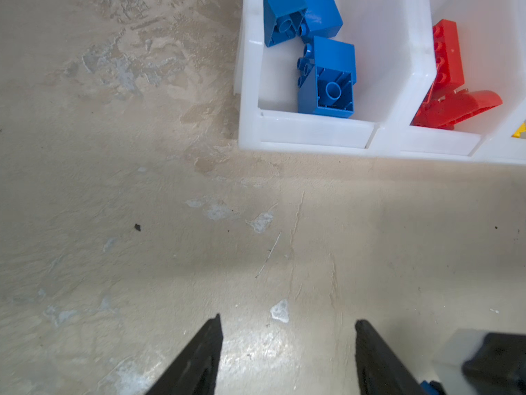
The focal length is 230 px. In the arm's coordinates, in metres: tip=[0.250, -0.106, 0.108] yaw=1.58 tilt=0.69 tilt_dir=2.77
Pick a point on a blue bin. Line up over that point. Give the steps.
Blue bin: at (313, 129)
Going straight down, the gripper lands at: (251, 291)
Gap right in the image ~ 0.036 m
Gap up in the image ~ 0.112 m
Image right, in the arm's axes = (cos(yaw), sin(yaw)) = (cos(1.58), sin(1.58)) = (-0.009, 1.000)
Image up, in the arm's axes = (-sin(yaw), cos(yaw)) = (-1.000, -0.009)
Move = gap right * image right + gap up * image up = 0.036 * (-0.009, 1.000) + 0.112 * (-1.000, -0.009) = (-0.112, 0.035) m
New position = tip + move = (0.250, -0.106) + (-0.112, 0.035) = (0.138, -0.071) m
Distance to move = sqrt((-0.112)**2 + 0.035**2) = 0.117 m
Lined up already (within 0.02 m)? 0.117 >= 0.02, so no
